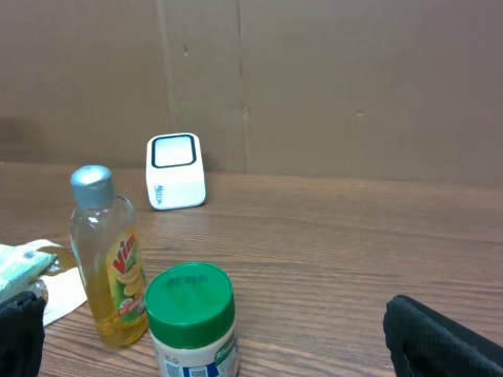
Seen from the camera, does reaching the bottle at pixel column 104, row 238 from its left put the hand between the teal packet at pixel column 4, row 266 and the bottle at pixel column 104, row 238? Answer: yes
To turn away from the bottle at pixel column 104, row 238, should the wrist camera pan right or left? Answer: right
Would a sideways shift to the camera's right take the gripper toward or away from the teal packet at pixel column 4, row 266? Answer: away from
